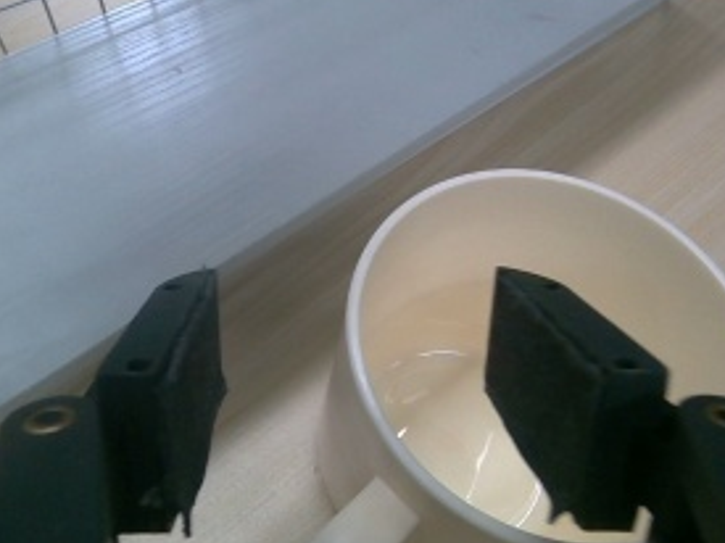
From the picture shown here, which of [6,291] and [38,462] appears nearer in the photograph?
[38,462]

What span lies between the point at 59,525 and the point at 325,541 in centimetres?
6.1

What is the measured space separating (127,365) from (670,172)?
0.270 m

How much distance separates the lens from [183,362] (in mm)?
75

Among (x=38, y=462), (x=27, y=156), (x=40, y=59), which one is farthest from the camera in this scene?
(x=40, y=59)

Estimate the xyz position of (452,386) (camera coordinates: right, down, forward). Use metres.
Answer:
(0.031, 0.040, 0.203)

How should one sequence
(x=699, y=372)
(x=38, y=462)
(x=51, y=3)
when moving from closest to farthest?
(x=38, y=462) → (x=699, y=372) → (x=51, y=3)

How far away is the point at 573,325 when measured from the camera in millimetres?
84

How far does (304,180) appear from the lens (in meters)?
0.225

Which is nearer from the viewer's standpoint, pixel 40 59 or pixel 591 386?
pixel 591 386

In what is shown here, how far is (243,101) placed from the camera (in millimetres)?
245

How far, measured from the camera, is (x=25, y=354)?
6.79 inches

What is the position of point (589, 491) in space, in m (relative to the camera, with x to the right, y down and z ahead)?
(0.029, 0.028, 0.077)

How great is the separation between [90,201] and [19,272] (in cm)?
3.7

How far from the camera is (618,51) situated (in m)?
0.319

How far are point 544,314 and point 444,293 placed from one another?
0.096 metres

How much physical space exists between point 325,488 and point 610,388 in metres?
0.126

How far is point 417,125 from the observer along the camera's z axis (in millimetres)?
249

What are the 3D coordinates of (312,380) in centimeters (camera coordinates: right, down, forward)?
(-1.8, 3.8, 19.7)

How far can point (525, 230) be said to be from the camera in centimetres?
15.5

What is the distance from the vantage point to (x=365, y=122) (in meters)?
0.246

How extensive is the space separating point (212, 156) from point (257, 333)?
76 millimetres

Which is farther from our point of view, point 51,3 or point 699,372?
point 51,3
